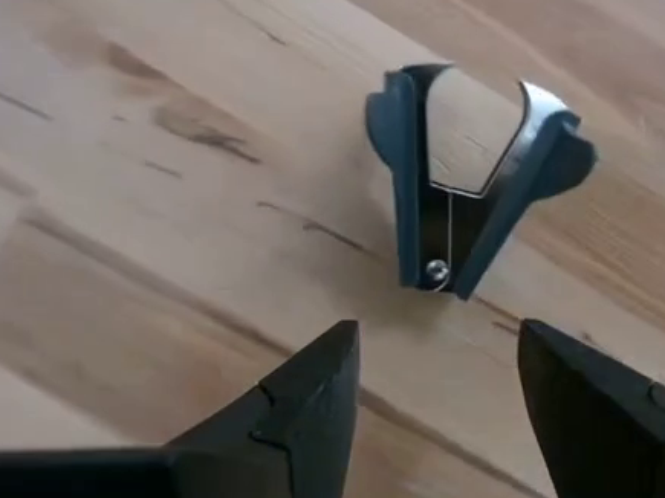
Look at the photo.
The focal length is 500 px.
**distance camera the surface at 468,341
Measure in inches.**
5.1

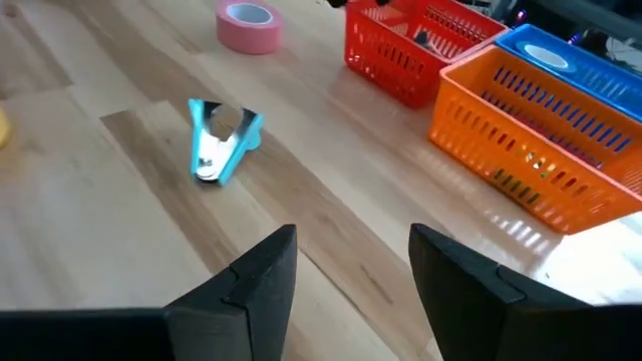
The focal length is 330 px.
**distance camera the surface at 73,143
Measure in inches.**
7.6

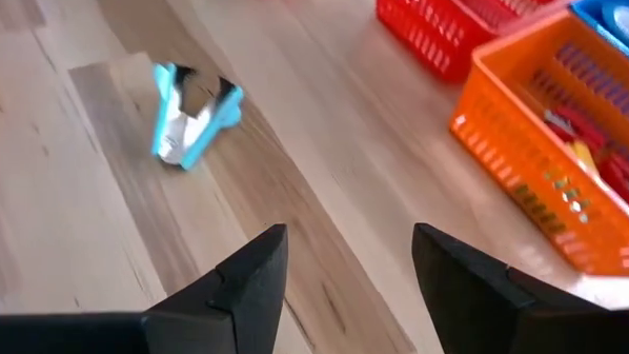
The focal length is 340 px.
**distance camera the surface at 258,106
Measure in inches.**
8.5

